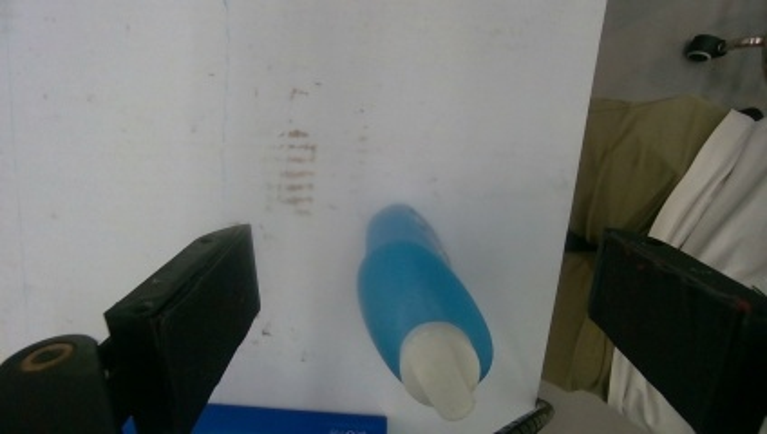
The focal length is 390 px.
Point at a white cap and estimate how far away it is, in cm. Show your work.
Location: (438, 355)
Edge pixels: (400, 371), (478, 371)
Size in the image = 478 − 400 = 78 px
Real size ≈ 3.1 cm
Depth = focal length × real size / size in the image = 390 × 3.1 / 78 = 15.5 cm
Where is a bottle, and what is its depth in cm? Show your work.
Location: (424, 320)
Edge pixels: (375, 341), (464, 290)
Size in the image = √((464 − 375)² + (341 − 290)²) = 103 px
Real size ≈ 4.9 cm
Depth = focal length × real size / size in the image = 390 × 4.9 / 103 = 18.6 cm
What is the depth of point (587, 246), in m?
0.495
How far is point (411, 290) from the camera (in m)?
0.185
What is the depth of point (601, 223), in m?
0.455
